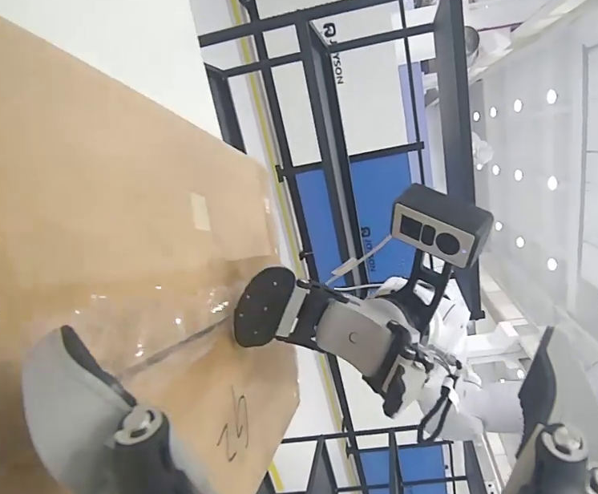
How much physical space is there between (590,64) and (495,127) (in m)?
1.387

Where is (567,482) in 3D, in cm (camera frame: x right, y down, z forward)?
(4.9, 4.2, 5.7)

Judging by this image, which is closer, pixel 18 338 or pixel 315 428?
pixel 18 338

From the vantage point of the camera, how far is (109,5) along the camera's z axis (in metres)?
0.478

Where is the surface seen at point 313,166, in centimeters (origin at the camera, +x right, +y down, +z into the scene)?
(11.1, -59.7, 304.0)

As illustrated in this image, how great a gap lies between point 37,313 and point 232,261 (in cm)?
15.3

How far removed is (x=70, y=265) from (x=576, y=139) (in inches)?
208.52

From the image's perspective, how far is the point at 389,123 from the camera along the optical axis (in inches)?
115.88

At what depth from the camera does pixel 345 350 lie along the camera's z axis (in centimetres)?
26.9

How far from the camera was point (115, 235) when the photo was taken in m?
0.161

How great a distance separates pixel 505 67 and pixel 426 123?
2.930m

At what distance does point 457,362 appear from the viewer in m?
0.326

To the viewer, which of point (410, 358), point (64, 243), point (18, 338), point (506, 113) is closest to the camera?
point (18, 338)

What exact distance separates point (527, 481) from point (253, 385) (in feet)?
0.728

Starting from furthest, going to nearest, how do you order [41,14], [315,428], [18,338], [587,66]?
[587,66] → [315,428] → [41,14] → [18,338]

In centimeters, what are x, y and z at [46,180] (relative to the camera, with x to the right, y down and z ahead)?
(-7.9, -2.0, 13.4)

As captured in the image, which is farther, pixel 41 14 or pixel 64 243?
pixel 41 14

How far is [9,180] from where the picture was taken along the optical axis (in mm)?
121

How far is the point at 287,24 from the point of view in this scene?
93.9 centimetres

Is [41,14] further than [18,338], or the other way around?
[41,14]

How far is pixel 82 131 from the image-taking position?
0.514ft

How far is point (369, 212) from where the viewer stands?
307.2 centimetres

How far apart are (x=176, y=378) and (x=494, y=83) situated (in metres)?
6.041
